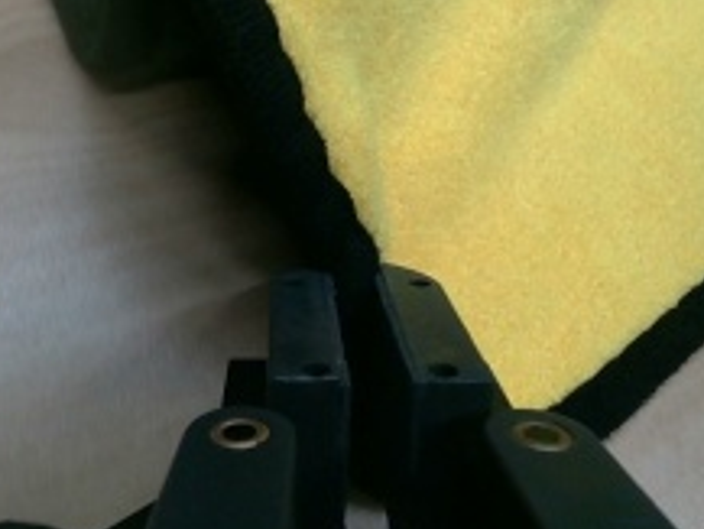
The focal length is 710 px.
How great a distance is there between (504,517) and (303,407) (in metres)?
0.02

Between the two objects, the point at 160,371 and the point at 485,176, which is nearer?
the point at 160,371

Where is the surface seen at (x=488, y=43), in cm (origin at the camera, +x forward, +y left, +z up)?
(15.4, -2.8, 4.7)

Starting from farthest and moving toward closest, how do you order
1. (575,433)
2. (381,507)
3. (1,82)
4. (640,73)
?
(640,73) > (1,82) > (381,507) > (575,433)

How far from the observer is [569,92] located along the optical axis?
0.17 meters

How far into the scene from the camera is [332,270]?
10.5cm

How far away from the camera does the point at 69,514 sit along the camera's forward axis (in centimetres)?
9.7

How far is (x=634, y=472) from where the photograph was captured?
12.9cm

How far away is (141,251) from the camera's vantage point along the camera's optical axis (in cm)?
11.8

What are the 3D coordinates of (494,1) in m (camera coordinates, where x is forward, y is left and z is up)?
(0.161, -0.031, 0.058)

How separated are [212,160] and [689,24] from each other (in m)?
0.14

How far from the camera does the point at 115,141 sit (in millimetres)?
125

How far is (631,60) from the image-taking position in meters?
0.18

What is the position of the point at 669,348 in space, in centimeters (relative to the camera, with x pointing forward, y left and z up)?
(14.6, -6.3, -1.7)

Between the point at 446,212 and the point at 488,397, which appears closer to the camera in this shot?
the point at 488,397

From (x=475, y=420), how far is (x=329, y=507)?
0.02 m

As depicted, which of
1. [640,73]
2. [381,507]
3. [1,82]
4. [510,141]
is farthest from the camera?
[640,73]

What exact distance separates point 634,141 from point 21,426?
145 millimetres

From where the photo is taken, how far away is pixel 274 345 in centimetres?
8.1

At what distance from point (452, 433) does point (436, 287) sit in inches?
1.04

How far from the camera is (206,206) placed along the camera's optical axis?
0.13 meters

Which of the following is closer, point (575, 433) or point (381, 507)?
point (575, 433)

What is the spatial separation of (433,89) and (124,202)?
0.06 m
